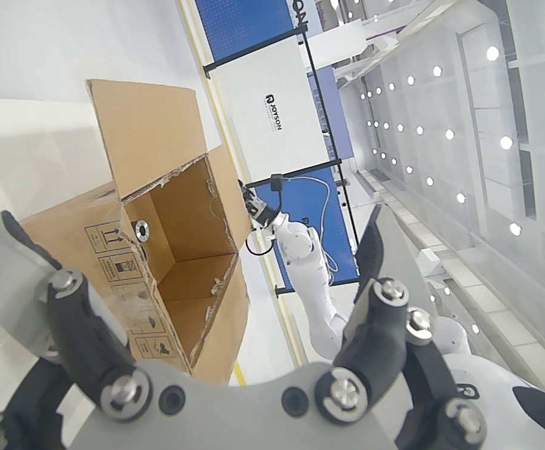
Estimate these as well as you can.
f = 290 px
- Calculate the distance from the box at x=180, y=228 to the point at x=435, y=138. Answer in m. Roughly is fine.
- 6.8 m
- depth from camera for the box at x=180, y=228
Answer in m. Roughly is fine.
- 0.6 m
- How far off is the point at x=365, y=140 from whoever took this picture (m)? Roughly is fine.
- 7.1 m
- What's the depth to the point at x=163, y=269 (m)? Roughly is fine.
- 0.6 m
